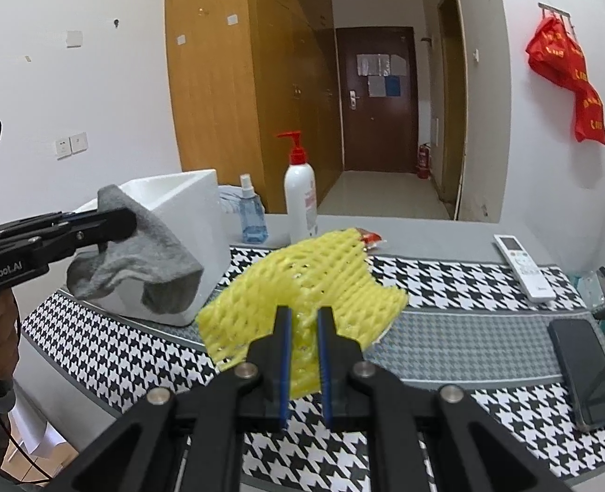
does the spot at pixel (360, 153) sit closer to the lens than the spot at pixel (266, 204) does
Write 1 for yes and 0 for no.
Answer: 0
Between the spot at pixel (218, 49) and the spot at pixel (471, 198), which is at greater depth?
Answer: spot at pixel (471, 198)
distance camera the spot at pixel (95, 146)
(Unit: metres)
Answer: 1.05
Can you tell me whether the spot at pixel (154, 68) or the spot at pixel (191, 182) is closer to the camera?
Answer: spot at pixel (191, 182)
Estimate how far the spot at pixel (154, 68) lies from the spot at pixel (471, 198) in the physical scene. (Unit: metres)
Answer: 2.18
